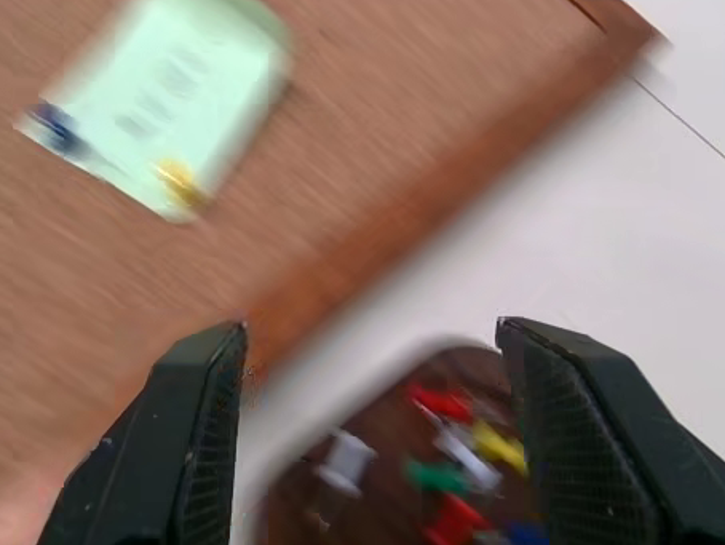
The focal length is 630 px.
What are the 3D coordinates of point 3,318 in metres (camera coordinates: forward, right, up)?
(0.148, -0.089, -0.012)

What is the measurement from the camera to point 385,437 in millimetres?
164

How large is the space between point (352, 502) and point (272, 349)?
43mm

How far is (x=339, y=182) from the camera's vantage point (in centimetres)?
18.9

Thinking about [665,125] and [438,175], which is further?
[665,125]

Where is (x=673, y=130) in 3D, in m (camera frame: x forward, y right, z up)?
(0.253, 0.120, 0.055)

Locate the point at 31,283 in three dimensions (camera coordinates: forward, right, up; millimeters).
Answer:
(154, -85, -3)

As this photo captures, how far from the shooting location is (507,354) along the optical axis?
10.8 cm

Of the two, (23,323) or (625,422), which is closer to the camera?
(625,422)

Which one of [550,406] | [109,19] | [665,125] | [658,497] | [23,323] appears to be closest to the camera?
[658,497]

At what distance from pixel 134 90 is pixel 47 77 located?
0.025m

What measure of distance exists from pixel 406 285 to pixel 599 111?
112 mm

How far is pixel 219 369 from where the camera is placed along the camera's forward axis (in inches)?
3.11

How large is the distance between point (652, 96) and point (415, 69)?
0.106 m

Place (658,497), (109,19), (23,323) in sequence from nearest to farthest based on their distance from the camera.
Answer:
(658,497) → (23,323) → (109,19)

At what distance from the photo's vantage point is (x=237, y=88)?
192 millimetres

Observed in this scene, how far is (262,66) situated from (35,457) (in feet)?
0.431

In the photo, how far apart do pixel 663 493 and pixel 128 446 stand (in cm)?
5.5

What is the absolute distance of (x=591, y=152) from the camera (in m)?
0.237

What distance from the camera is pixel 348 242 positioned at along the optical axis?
0.594ft

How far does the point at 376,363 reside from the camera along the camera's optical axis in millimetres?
183

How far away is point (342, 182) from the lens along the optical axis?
0.190 metres

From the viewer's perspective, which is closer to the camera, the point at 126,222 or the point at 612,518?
the point at 612,518
